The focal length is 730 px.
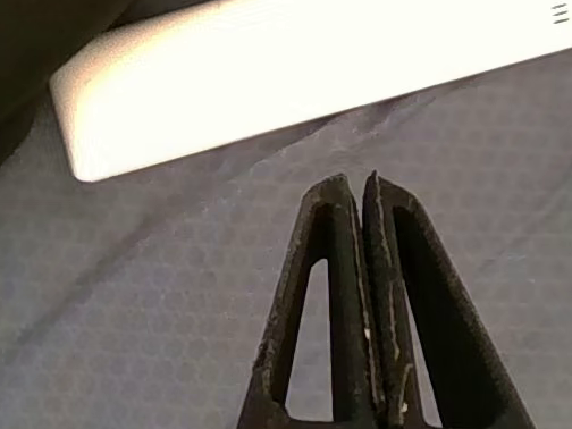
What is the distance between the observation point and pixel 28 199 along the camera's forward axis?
0.247m

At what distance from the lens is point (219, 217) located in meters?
0.247

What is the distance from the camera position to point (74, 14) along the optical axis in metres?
0.237

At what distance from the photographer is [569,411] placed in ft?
0.793

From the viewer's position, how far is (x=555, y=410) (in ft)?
0.795

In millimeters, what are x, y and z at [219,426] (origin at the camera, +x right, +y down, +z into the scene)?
(-22, 69, 237)

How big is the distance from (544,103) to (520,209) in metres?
0.039

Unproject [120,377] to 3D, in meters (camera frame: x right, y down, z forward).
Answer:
(-0.053, 0.053, 0.234)

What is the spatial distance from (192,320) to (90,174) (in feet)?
0.198

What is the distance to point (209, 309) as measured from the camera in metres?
0.240

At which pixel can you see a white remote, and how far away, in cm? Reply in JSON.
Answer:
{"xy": [337, 40], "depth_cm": 25.2}

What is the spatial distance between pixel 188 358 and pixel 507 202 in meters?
0.122

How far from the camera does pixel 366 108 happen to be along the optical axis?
257mm

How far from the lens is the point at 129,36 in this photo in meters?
0.252

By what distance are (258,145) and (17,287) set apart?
0.093 meters
